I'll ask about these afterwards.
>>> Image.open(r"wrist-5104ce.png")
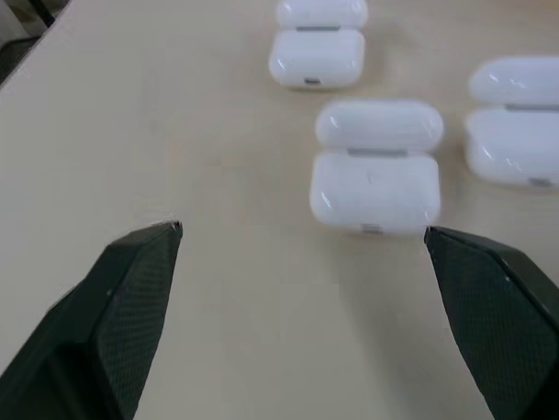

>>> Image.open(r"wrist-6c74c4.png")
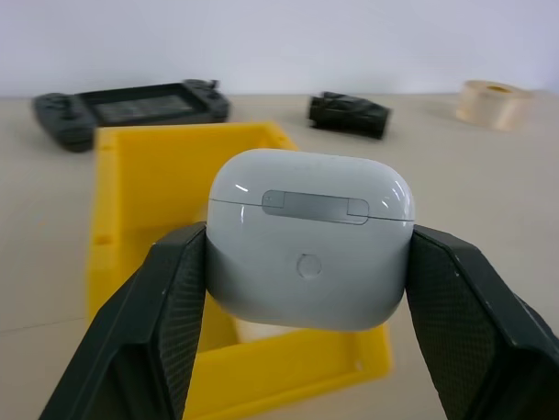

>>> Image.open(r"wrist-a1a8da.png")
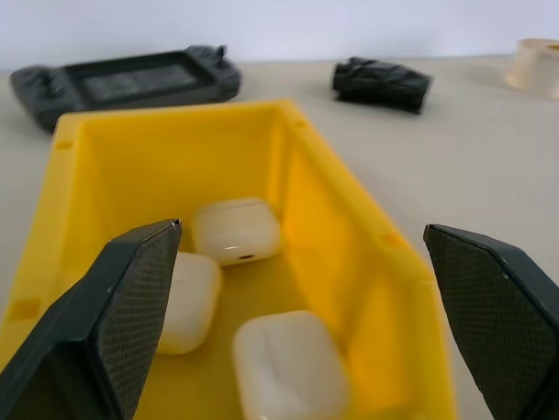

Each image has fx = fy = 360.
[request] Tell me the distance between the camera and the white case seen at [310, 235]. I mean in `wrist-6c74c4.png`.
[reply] ~0.087 m
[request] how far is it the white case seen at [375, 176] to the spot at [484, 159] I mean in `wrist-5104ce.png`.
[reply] ~0.044 m
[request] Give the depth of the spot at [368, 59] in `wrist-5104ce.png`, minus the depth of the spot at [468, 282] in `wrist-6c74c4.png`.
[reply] 0.140 m
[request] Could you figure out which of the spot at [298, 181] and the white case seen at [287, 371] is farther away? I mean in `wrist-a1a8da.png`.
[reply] the spot at [298, 181]
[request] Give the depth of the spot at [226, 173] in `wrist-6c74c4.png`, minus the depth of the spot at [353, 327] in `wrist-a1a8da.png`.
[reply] -0.072 m
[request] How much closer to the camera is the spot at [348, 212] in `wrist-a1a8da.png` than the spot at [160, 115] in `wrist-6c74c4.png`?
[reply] 0.309 m
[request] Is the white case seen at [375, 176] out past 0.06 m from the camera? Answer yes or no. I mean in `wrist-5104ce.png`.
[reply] yes
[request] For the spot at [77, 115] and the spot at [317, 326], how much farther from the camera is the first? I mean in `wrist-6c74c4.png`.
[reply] ~0.322 m
